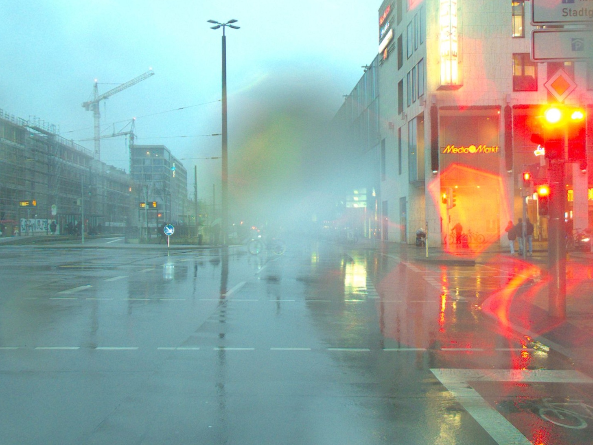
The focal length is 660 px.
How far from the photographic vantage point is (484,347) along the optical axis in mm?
8110

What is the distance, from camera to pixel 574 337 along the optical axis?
8.80m

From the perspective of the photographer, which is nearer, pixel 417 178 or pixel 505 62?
pixel 505 62

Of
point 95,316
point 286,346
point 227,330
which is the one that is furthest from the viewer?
point 95,316

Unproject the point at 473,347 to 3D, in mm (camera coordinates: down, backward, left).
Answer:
(1497, -8215, -2224)

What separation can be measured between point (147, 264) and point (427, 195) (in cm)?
1959

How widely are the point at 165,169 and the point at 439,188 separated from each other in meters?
18.6

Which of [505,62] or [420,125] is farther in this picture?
[420,125]

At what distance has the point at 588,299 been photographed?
40.9 feet

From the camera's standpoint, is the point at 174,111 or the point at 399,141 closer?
the point at 174,111

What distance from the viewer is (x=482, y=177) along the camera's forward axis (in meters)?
48.3

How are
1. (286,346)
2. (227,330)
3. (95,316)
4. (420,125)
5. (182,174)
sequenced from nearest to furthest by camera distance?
1. (286,346)
2. (227,330)
3. (95,316)
4. (182,174)
5. (420,125)

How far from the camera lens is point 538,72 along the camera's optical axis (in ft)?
35.0

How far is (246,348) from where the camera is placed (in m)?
7.96

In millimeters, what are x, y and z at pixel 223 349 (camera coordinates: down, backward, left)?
(1451, -7902, 874)

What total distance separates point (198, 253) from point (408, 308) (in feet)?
62.3

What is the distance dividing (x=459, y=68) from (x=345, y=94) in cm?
4583

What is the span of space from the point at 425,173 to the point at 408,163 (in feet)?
18.0

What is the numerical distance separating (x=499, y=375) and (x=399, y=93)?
49590mm

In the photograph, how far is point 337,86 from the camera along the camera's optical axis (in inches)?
2205

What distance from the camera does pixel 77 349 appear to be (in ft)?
25.6

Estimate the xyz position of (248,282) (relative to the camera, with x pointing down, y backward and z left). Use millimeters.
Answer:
(1430, -16455, 1199)

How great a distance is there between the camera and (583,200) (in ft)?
147
